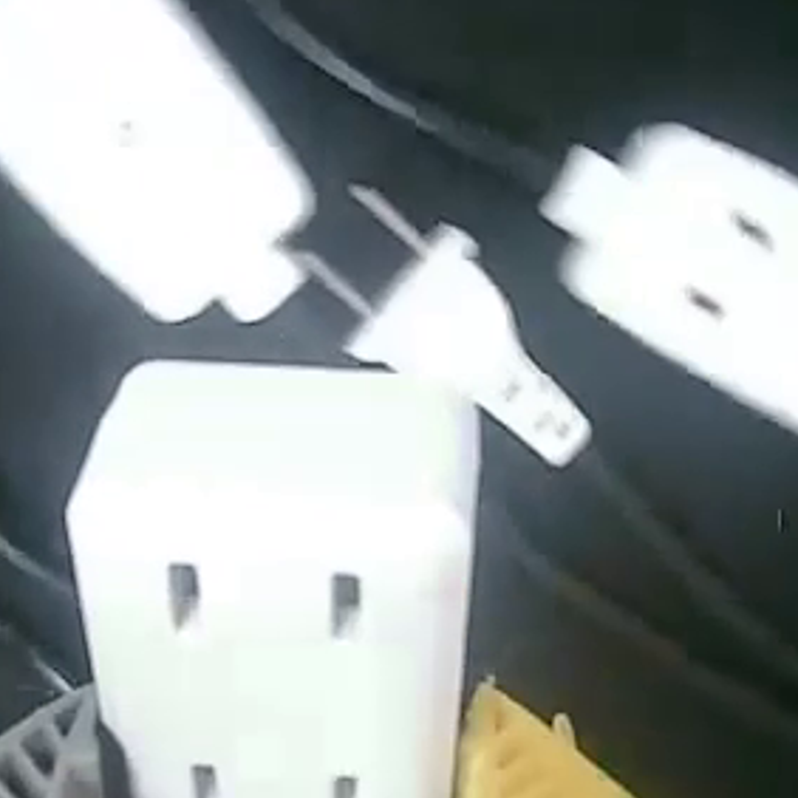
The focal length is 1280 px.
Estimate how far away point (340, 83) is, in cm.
18.1
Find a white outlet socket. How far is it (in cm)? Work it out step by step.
Location: (754, 287)
Endpoints: (686, 370), (791, 176)
Size in pixels = sqrt((791 - 686)^2 + (370 - 176)^2) = 221 px
Physical size: about 3.0 cm
Distance from the camera = focal length * physical size / size in pixels = 1280 * 3.0 / 221 = 17.4 cm
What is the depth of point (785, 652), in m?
0.215
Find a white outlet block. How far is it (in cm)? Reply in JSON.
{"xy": [273, 655], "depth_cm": 11.3}
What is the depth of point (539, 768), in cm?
11.9
